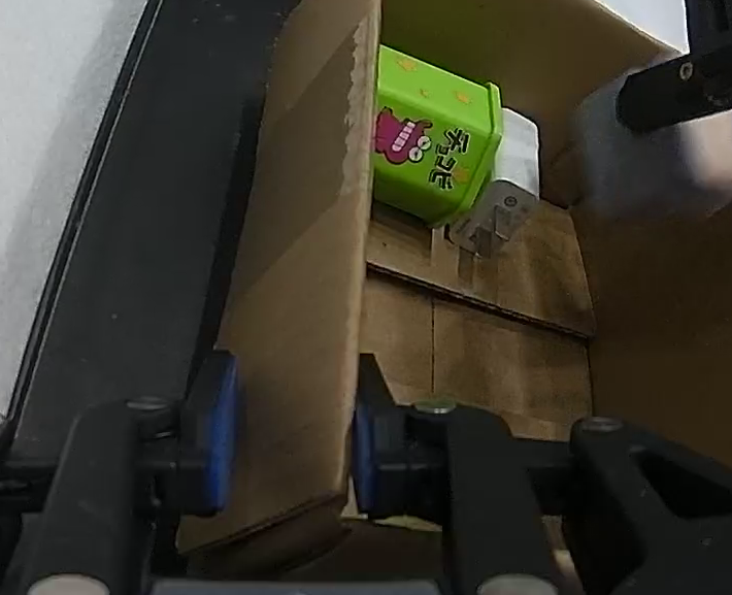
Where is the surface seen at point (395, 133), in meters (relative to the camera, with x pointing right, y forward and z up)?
(0.010, 0.241, 0.052)

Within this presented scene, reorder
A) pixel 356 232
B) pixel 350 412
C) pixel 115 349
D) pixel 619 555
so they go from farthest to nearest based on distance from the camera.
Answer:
pixel 115 349, pixel 356 232, pixel 350 412, pixel 619 555

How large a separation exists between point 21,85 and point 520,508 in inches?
9.21

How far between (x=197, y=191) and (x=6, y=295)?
0.076m

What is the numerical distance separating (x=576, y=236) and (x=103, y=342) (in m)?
0.200

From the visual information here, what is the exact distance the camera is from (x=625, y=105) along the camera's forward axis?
0.202 metres

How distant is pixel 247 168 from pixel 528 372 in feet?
0.407

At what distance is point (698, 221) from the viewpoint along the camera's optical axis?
0.253 m

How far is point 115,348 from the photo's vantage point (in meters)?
0.217

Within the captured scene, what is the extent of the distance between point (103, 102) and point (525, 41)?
154 millimetres

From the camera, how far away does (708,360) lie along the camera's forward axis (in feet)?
0.772

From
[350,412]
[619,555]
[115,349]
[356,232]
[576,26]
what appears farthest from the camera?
[576,26]

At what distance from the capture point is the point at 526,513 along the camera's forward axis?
0.078 m

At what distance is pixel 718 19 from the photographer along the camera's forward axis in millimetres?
149

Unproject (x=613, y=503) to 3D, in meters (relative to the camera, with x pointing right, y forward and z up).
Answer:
(0.027, 0.080, -0.023)

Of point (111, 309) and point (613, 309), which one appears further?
point (613, 309)

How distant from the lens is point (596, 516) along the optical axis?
0.085 m

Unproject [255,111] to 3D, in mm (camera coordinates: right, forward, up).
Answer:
(-42, 284, 70)

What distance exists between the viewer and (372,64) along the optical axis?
16.9cm

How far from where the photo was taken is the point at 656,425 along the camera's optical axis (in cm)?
24.8

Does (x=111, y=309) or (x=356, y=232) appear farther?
(x=111, y=309)

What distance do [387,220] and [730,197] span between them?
0.381 feet

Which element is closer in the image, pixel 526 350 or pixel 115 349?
pixel 115 349
